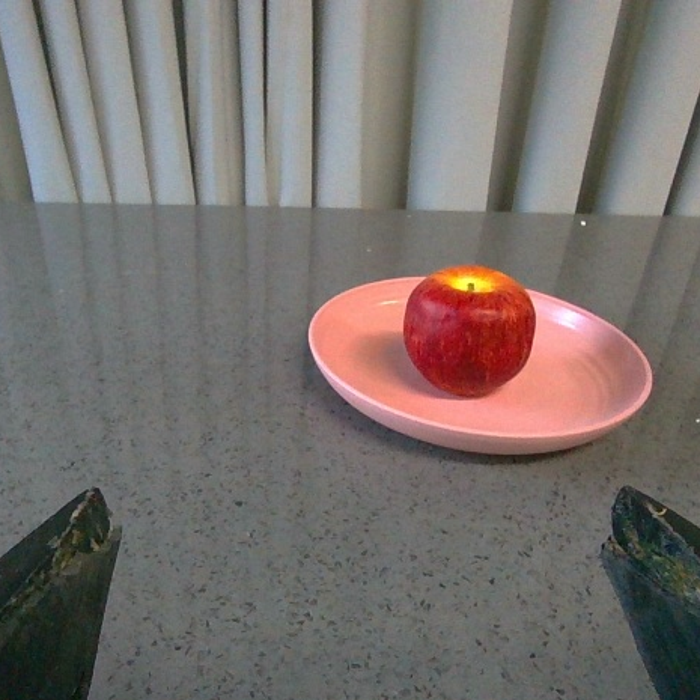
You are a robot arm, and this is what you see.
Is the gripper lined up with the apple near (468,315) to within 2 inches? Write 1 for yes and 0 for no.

0

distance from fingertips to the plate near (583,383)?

Approximately 30.0 centimeters.

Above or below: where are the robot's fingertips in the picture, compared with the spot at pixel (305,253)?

In the picture, the robot's fingertips are below the spot at pixel (305,253).

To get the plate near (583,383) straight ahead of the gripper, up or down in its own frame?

Shift down.

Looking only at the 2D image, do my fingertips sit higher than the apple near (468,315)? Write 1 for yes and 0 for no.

0.

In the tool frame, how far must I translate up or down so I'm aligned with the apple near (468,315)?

You'd move 6.0 centimeters down.

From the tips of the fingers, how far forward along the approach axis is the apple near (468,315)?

Looks like 20.3 centimeters.

